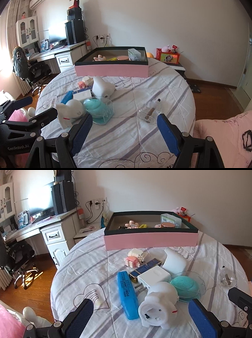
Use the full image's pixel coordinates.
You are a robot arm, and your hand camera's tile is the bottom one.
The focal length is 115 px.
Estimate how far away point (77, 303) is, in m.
0.174
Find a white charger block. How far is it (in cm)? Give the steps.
Position in the image: (154, 276)
Edge pixels: (139, 282), (167, 271)
Size in the image = √((167 − 139)² + (282 − 271)²) = 30 px
Actual size ≈ 5.6 cm
Distance from the camera = focal length × actual size / size in the image = 115 × 5.6 / 30 = 21.5 cm
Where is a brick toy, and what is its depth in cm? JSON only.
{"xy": [137, 255], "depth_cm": 25.6}
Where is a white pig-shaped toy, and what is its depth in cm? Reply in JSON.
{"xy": [158, 305], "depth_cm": 12.5}
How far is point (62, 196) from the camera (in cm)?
84.6
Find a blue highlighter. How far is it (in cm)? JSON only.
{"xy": [127, 294], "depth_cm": 18.1}
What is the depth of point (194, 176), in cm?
109.8
